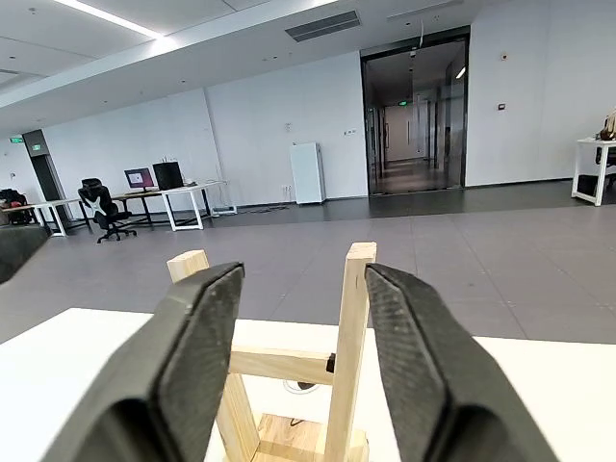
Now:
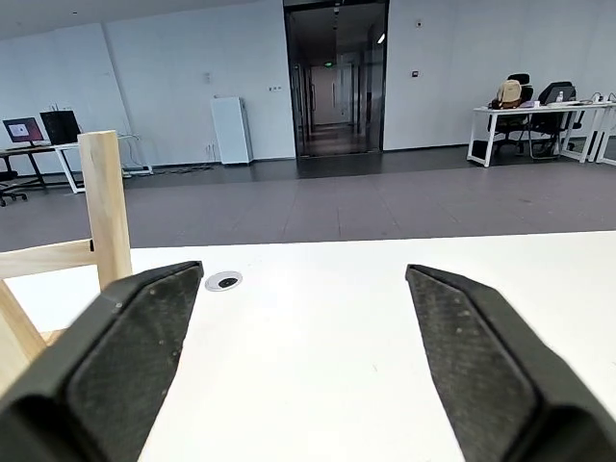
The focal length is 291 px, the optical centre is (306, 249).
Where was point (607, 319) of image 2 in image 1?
out of view
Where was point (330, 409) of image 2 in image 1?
out of view
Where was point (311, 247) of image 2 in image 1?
hidden
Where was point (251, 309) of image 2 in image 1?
hidden
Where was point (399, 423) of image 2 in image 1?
out of view
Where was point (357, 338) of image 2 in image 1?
out of view
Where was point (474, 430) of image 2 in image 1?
on the gripper
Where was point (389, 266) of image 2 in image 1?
hidden
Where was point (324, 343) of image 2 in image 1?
out of view
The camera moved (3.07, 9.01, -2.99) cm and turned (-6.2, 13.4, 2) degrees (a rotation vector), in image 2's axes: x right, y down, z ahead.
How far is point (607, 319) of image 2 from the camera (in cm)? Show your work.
Same point in image 1: out of view, so can't triangulate
Depth ≈ 31.5 cm
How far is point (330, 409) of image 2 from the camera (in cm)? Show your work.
Same point in image 1: out of view, so can't triangulate
Depth ≈ 25.2 cm
